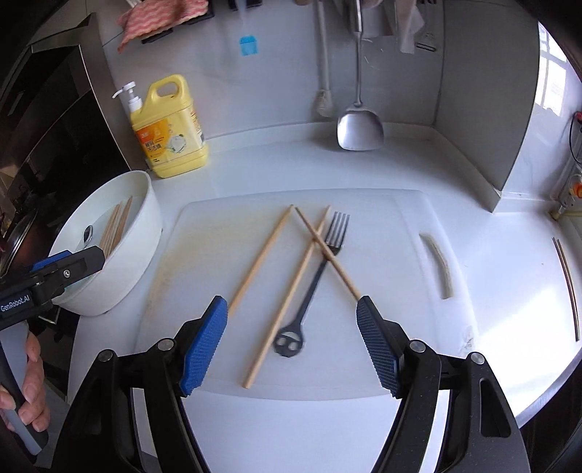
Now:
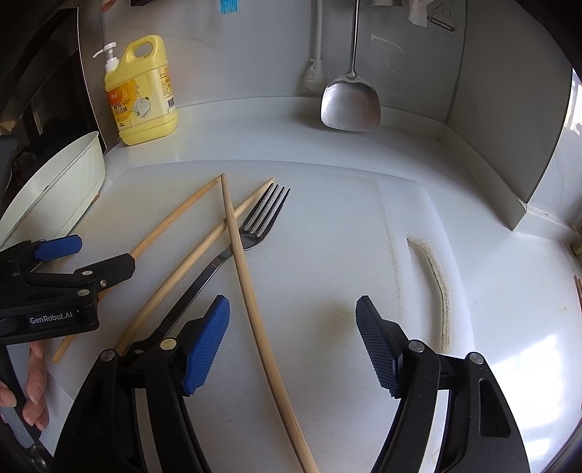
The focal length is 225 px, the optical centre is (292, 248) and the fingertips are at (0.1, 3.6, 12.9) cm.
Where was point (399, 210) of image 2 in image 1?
[412, 215]
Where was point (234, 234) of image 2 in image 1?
[325, 248]
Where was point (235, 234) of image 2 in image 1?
[326, 248]
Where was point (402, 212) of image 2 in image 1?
[414, 216]
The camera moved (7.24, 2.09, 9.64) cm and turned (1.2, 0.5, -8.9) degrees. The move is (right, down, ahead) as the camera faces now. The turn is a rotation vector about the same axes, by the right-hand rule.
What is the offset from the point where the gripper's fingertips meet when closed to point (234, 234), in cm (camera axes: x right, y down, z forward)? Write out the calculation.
Match in image 1: (325, 248)
Lens distortion: small
Without the rotation = (325, 248) rotated by (-1.2, -0.5, 8.9) degrees = (322, 258)
Disparity in x = 322 - 234 = 88 px
Pixels from centre = 322 - 292 = 30 px
Depth = (focal length · move right - pixels from centre · move ahead) / disparity = (225 · 7.24 - 30 · 9.64) / 88 = (1629 - 289.2) / 88 = 1339.8 / 88 = 15.2 cm
Right of the camera = (x - centre x) · depth / focal length = (234 - 292) · 15.2 / 225 = -3.9 cm
Down from the camera = (y - centre y) · depth / focal length = (234 - 248) · 15.2 / 225 = -0.9 cm
Offset = (right, down, depth) - fingertips = (-3.9, -0.9, 15.2) - (0.1, 3.6, 12.9) = (-4.0, -4.5, 2.3) cm
Would closing now pinch that exact spot? no
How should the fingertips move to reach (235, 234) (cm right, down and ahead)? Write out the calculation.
Match in image 1: (326, 248)
Lens distortion: small
Without the rotation = (326, 248) rotated by (-1.2, -0.5, 8.9) degrees = (323, 258)
Disparity in x = 323 - 235 = 88 px
Pixels from centre = 323 - 292 = 31 px
Depth = (focal length · move right - pixels from centre · move ahead) / disparity = (225 · 7.24 - 31 · 9.64) / 88 = (1629 - 298.84) / 88 = 1330.16 / 88 = 15.1 cm
Right of the camera = (x - centre x) · depth / focal length = (235 - 292) · 15.1 / 225 = -3.8 cm
Down from the camera = (y - centre y) · depth / focal length = (234 - 248) · 15.1 / 225 = -0.9 cm
Offset = (right, down, depth) - fingertips = (-3.8, -0.9, 15.1) - (0.1, 3.6, 12.9) = (-3.9, -4.5, 2.2) cm
Would closing now pinch that exact spot? no
